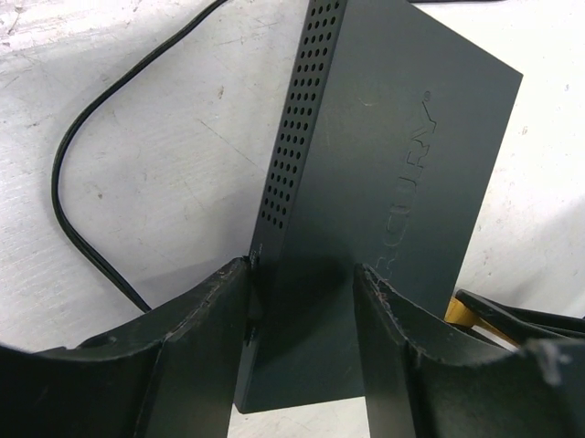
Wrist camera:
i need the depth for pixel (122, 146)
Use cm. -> 12.9 cm
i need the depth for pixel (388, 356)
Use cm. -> 7.6 cm
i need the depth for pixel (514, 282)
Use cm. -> 25.8 cm
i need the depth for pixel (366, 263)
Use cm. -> 15.6 cm
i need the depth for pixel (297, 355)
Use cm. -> 15.4 cm
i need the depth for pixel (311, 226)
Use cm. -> 14.2 cm
